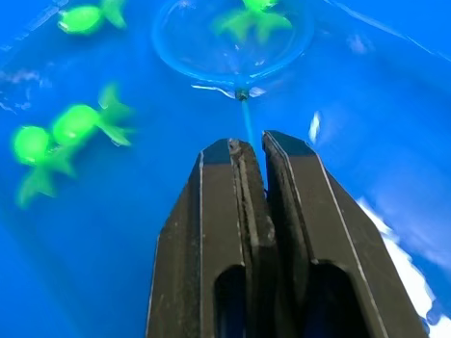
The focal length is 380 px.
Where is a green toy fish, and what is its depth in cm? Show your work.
Location: (83, 20)
Edges: (60, 16), (124, 5)
Size in the image = sqrt((124 - 60)^2 + (16 - 5)^2) = 65 px
True size ≈ 3.4 cm
Depth = focal length * true size / size in the image = 380 * 3.4 / 65 = 19.9 cm
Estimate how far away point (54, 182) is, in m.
0.160
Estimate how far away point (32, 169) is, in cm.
16.6
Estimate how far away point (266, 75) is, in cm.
16.1
